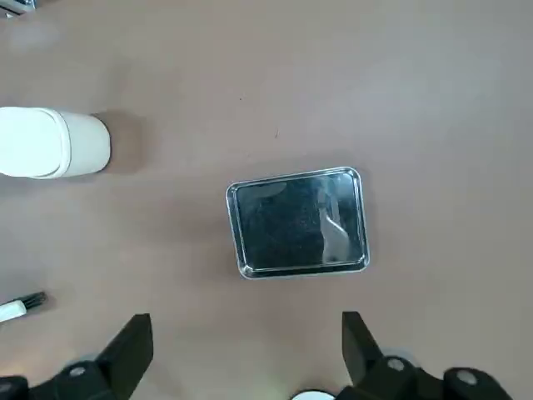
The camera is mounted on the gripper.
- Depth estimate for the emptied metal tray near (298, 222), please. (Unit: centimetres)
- 64.0 cm
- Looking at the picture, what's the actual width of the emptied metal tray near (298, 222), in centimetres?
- 26.4 cm
